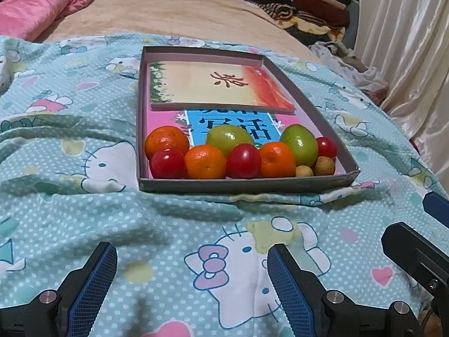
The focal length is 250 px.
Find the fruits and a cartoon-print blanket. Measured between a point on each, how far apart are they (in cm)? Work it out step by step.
Fruits: pixel (239, 156), depth ≈ 19.3 cm
Cartoon-print blanket: pixel (39, 187), depth ≈ 18.3 cm
Gap in the image plane ≈ 17.1 cm
Depth gap = 19.3 − 18.3 = 1.0 cm
Total distance = √(gap in the image plane² + depth gap²) = √(17.1² + 1.0²) = 17.1 cm
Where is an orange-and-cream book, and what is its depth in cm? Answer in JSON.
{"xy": [220, 85], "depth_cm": 33.4}
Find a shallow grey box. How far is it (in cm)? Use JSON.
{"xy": [248, 184], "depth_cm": 19.7}
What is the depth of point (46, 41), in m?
0.461
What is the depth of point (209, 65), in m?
0.382
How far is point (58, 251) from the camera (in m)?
0.146
